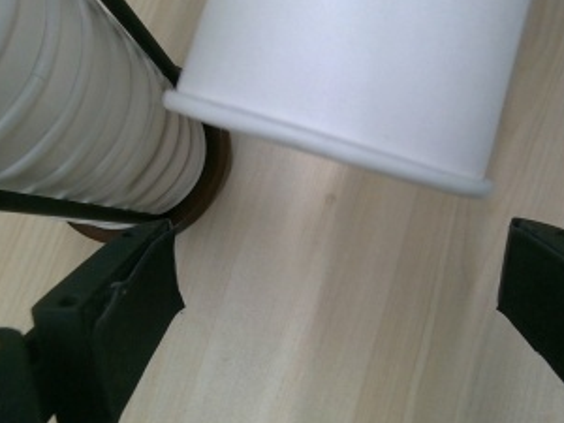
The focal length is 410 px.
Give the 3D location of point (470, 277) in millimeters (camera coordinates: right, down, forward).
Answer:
(94, 33, 198)

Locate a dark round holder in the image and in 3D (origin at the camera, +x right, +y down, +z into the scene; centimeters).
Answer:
(211,181), at (-3.7, -1.6, 21.9)

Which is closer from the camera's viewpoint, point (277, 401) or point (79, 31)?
point (79, 31)

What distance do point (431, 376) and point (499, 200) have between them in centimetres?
9.5

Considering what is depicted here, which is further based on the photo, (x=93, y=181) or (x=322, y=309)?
(x=322, y=309)

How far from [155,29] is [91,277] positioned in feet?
0.741

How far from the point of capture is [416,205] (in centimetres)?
20.9

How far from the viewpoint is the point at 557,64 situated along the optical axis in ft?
0.694

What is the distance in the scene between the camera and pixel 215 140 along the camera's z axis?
0.223 metres

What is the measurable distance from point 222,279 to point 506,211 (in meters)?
0.151

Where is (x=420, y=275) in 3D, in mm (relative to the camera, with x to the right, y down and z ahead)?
(70, 32, 202)

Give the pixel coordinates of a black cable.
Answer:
(12, 200)

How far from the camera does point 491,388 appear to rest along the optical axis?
0.187 meters

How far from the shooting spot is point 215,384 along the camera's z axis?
8.21 inches

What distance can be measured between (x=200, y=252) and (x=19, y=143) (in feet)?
0.381

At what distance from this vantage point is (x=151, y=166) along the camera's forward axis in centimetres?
18.0

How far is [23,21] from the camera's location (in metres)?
0.107

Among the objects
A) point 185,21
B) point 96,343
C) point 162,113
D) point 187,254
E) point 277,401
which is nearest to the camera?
point 96,343

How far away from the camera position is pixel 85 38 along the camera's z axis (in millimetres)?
128
